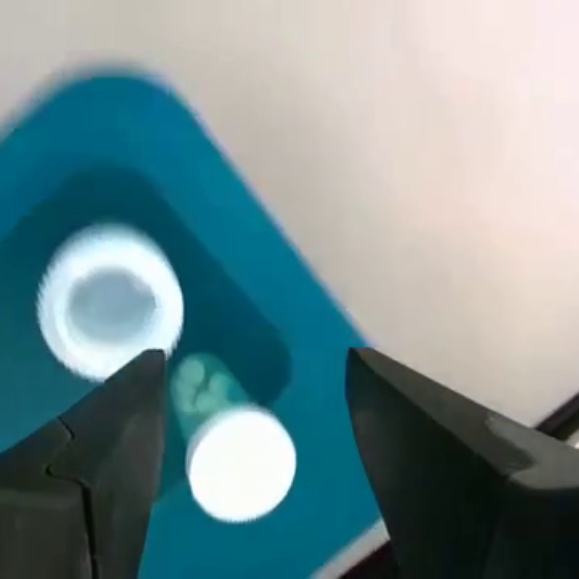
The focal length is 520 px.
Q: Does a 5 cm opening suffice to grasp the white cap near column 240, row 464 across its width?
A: Yes
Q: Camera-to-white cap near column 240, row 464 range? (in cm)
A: About 13.0 cm
